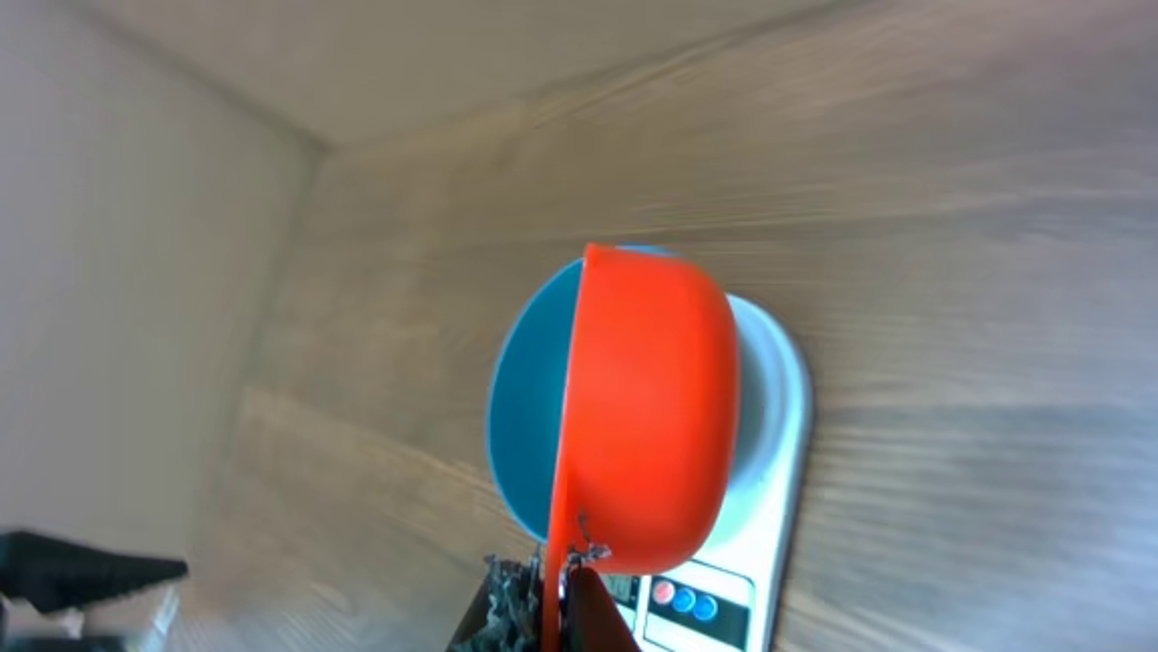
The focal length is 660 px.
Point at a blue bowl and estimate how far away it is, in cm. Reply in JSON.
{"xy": [529, 383], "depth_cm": 42.6}
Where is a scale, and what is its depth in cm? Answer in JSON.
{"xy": [698, 610], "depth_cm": 36.8}
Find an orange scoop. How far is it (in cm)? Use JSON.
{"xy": [650, 401], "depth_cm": 10.2}
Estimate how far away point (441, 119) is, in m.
0.769
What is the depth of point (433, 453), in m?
0.610
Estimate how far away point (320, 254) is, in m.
0.932
